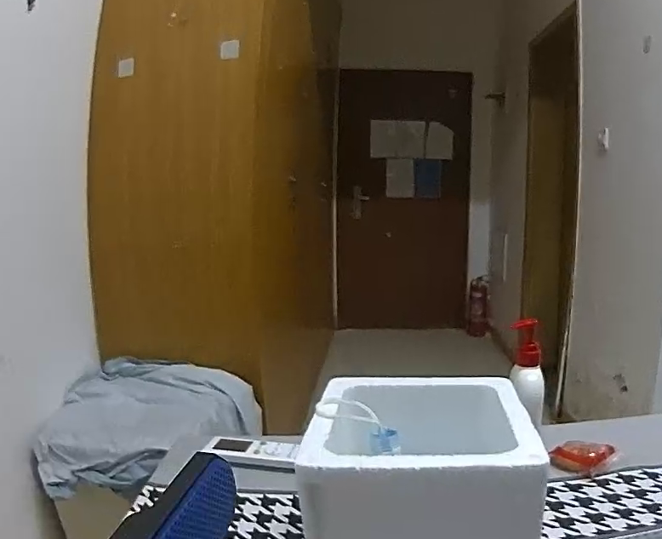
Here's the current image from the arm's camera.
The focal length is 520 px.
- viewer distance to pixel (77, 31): 141 cm
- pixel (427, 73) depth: 389 cm
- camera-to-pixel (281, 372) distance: 200 cm
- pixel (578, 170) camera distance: 217 cm
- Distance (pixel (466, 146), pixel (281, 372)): 267 cm
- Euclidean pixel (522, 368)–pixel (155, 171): 136 cm
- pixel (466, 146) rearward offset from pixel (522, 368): 339 cm
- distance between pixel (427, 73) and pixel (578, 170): 207 cm
